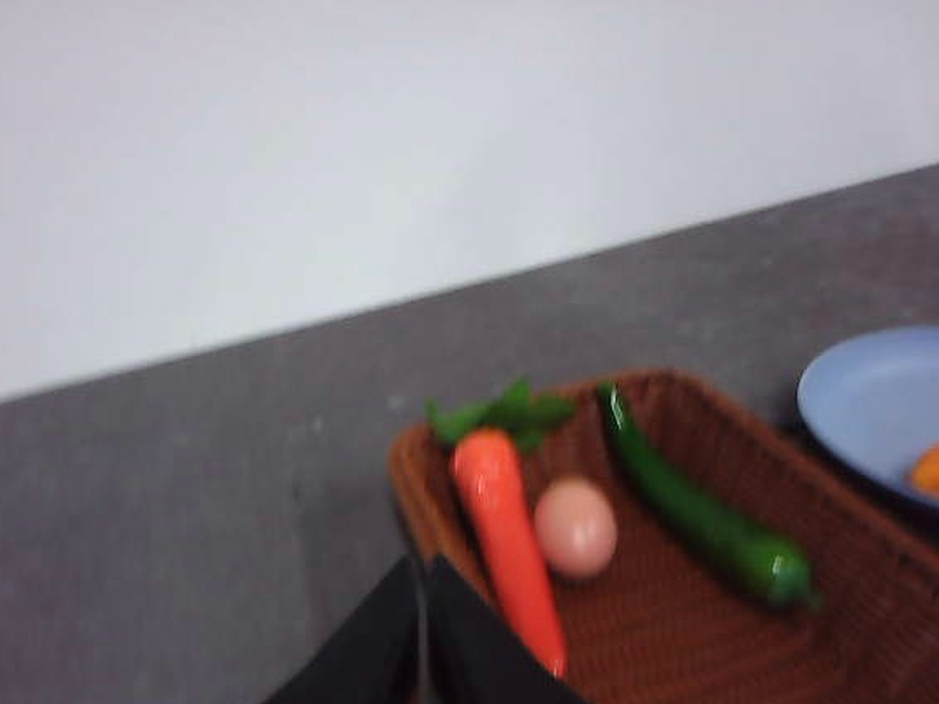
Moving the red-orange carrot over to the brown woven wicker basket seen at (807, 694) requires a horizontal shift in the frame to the right.
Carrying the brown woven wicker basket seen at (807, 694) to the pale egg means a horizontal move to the left in the frame.
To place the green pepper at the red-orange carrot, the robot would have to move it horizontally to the left in the image.
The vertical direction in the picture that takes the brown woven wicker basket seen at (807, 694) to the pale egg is up.
